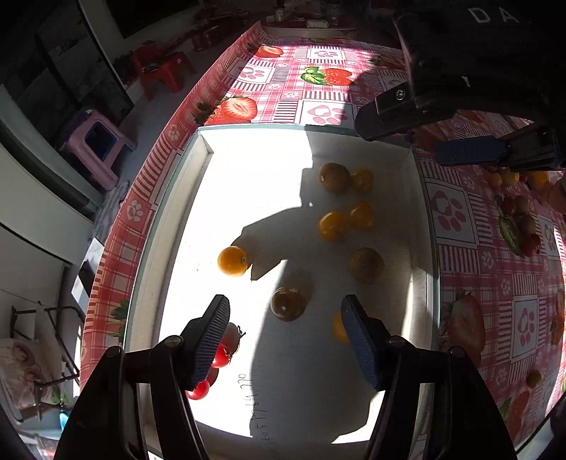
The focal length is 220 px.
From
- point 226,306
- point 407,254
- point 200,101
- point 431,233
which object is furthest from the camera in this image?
point 200,101

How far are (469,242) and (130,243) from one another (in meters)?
0.311

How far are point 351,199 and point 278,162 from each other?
0.247ft

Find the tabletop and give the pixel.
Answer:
(495, 283)

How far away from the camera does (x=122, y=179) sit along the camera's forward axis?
39.51 inches

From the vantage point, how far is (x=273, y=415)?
11.9cm

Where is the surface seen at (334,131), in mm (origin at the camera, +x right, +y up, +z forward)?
(44, 97, 172)

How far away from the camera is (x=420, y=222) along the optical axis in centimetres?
14.8

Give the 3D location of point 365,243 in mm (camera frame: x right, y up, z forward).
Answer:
(62, -2, 161)

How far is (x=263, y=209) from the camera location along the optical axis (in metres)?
0.179

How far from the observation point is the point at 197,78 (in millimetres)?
1406

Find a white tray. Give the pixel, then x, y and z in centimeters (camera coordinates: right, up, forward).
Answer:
(170, 248), at (-9.9, -0.6, 17.1)

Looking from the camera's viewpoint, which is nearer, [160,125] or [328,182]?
[328,182]

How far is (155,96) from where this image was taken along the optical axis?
1.384m

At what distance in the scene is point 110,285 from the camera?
13.2 cm

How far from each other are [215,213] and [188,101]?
141 millimetres

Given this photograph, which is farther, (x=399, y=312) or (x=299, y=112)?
(x=299, y=112)

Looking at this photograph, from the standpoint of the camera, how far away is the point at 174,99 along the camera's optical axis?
1296 mm

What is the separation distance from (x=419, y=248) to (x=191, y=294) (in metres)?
0.180
